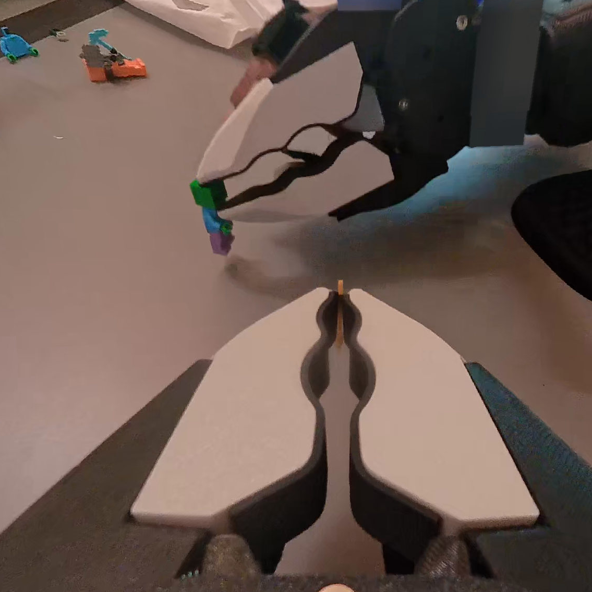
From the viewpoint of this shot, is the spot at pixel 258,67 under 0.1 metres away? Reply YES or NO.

NO

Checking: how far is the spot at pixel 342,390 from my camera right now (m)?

0.205 metres

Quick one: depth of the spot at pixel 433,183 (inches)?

12.8 inches

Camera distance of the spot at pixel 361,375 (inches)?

3.7 inches

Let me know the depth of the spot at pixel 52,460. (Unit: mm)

178 millimetres

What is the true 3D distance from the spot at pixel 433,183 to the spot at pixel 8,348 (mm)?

290 millimetres

